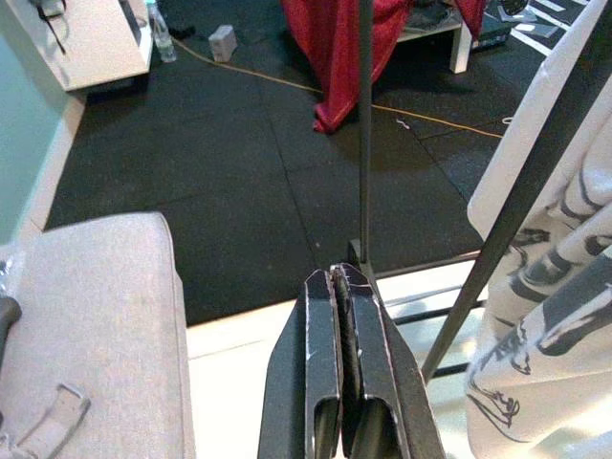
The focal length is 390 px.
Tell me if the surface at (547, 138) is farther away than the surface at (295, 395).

Yes

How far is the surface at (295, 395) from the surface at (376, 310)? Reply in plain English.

Roughly 0.025 metres.

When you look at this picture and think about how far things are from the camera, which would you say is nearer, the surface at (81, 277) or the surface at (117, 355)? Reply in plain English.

The surface at (117, 355), it seems.

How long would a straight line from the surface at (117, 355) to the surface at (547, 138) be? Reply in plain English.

0.563 metres or so.

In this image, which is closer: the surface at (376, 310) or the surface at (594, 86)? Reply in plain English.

That would be the surface at (376, 310).

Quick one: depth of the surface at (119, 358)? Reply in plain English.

It's roughly 0.538 metres from the lens.

